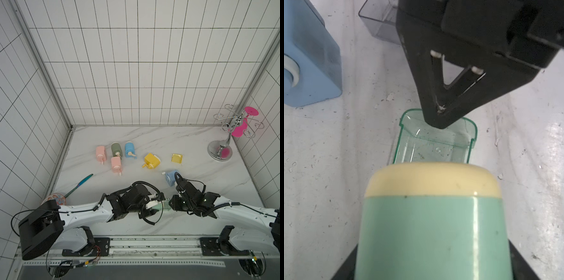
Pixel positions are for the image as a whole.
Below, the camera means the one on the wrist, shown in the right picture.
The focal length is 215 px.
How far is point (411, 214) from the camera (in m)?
0.069
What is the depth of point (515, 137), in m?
0.169
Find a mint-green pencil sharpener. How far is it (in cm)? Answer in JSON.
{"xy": [436, 249], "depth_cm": 6.4}
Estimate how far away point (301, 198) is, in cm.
17.5
